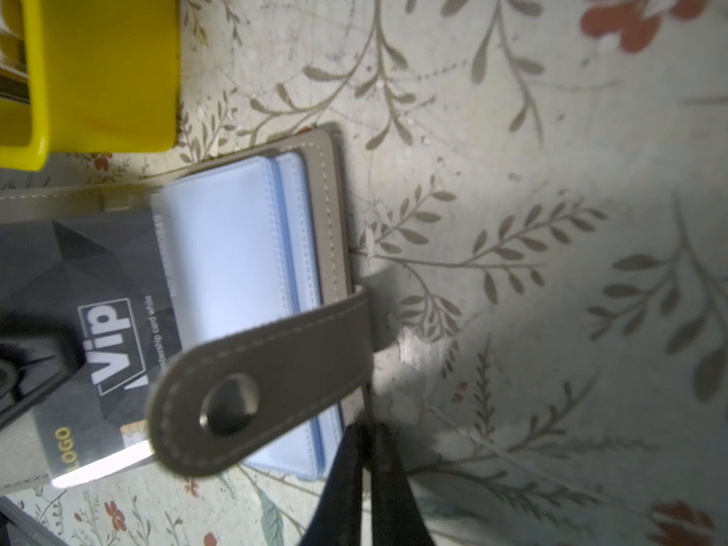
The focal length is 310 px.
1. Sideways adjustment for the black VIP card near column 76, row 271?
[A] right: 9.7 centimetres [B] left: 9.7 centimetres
[B]
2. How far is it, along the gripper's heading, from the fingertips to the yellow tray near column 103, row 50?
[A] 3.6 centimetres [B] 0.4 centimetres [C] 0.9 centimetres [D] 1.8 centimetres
[A]
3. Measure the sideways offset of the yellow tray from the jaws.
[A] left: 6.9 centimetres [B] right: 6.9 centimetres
[A]
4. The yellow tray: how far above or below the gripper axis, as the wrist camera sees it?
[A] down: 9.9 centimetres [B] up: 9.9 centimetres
[B]
